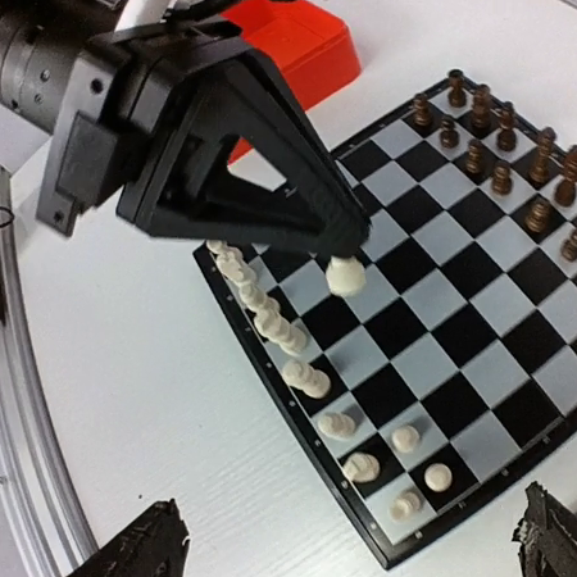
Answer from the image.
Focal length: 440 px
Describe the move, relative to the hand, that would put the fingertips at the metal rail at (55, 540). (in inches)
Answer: Move 10 inches to the left, 9 inches down and 4 inches forward.
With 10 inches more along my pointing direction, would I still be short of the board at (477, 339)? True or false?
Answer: false
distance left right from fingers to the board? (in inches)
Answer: Should be 3 inches to the right.
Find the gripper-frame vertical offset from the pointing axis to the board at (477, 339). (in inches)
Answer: The up/down offset of the board at (477, 339) from the tool axis, in the gripper's frame, is 2 inches down.
